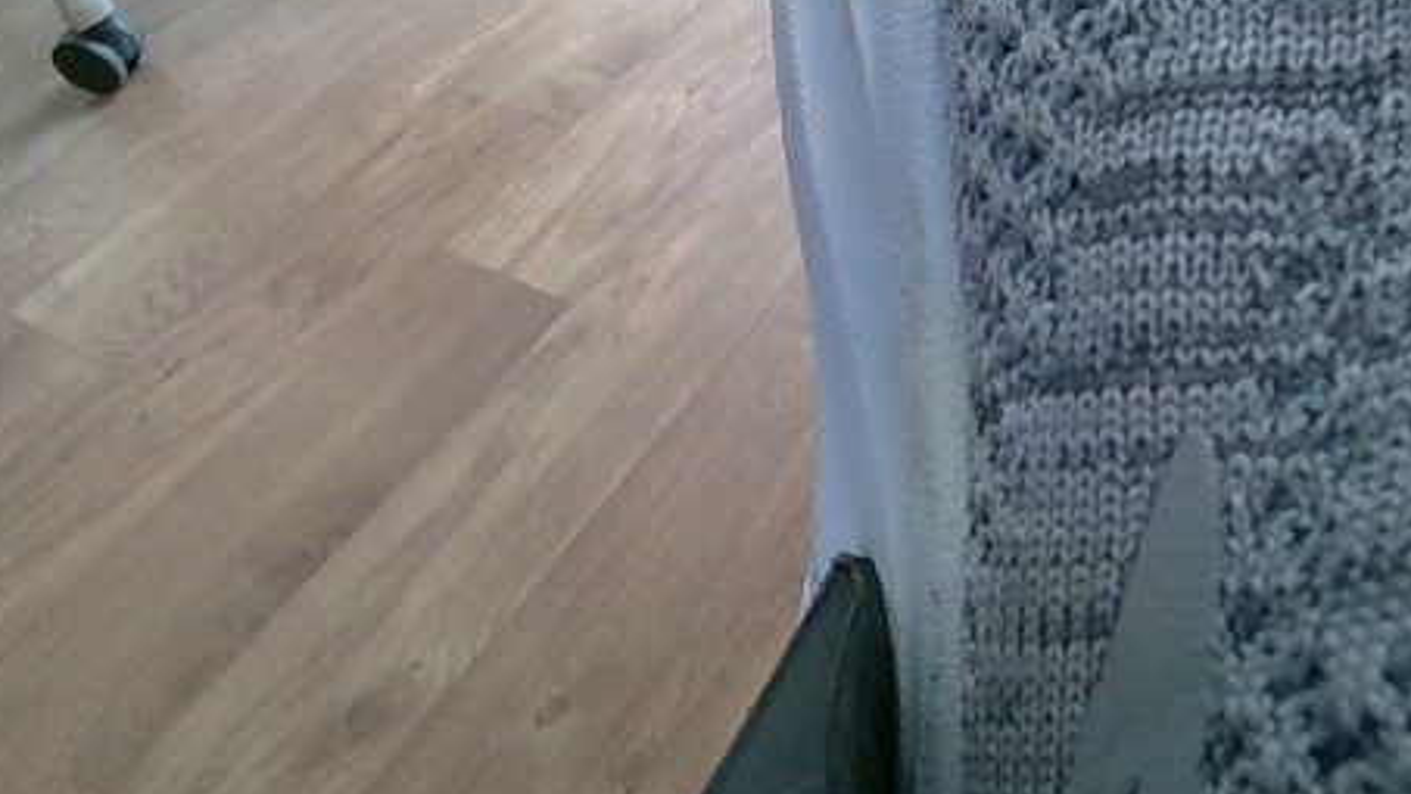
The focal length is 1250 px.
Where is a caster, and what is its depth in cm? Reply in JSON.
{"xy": [98, 57], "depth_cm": 86.8}
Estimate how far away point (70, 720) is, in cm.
60.9
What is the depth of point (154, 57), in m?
0.94
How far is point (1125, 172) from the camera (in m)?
0.08
